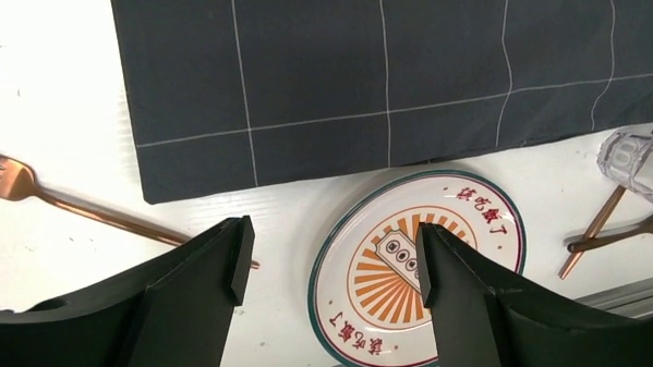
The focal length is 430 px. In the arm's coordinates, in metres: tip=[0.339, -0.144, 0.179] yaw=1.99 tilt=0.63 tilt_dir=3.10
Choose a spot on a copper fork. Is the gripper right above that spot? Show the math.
Copper fork: at (76, 209)
Spot straight below the gripper: (268, 135)
Gap right in the picture ≈ -0.127 m
Gap up in the picture ≈ -0.043 m
Picture right, in the arm's axes = (cos(yaw), sin(yaw)) = (cos(1.99), sin(1.99)) = (-0.407, 0.913)
Picture up, in the arm's axes = (-sin(yaw), cos(yaw)) = (-0.913, -0.407)
Move = gap right × picture right + gap up × picture up = -0.127 × (-0.407, 0.913) + (-0.043) × (-0.913, -0.407) = (0.091, -0.098) m
New position = tip + move = (0.339, -0.144) + (0.091, -0.098) = (0.430, -0.242) m
Length of the move = √(0.091² + (-0.098)²) = 0.134 m
Lined up (within 0.02 m)? 0.134 ≥ 0.02, so no
